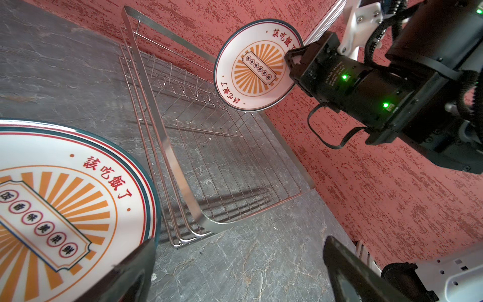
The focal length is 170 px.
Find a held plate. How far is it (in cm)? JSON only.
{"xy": [257, 65], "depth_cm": 33.8}
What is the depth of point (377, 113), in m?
0.181
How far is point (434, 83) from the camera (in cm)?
16.2
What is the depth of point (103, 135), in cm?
25.3
